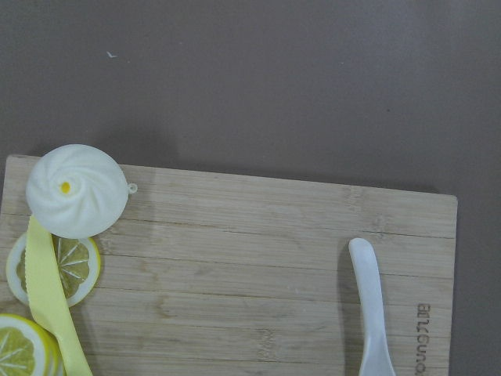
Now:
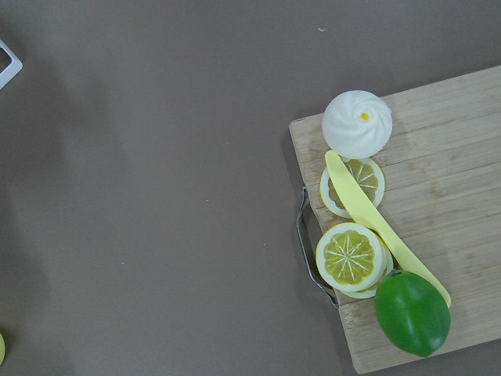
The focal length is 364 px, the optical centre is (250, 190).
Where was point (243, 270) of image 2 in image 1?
out of view
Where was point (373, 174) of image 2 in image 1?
[86, 260]
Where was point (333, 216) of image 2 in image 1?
[13, 298]
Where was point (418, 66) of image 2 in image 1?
[209, 146]
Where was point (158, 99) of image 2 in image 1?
out of view
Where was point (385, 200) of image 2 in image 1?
[91, 299]
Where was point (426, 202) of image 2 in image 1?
[143, 318]
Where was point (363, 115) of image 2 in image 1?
[64, 185]
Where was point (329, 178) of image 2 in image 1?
[24, 248]
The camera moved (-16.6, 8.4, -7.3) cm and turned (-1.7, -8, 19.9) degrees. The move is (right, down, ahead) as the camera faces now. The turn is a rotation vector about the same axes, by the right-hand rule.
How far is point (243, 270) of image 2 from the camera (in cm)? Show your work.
Same point in image 1: out of view, so can't triangulate
Depth ≈ 34.8 cm
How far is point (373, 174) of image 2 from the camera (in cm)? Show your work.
Same point in image 1: (86, 260)
Lens distortion: small
Without the rotation = (86, 260) rotated by (1.7, 8, -19.9) degrees = (173, 287)
Parallax in x = 173 - 373 = -200 px
Pixels from centre = 173 - 250 = -77 px
Depth = (focal length × move right - pixels from centre × move ahead) / parallax = (364 × (-16.6) - (-77) × (-7.3)) / (-200) = (-6042.4 - 562.1) / (-200) = -6604.5 / (-200) = 33.0 cm
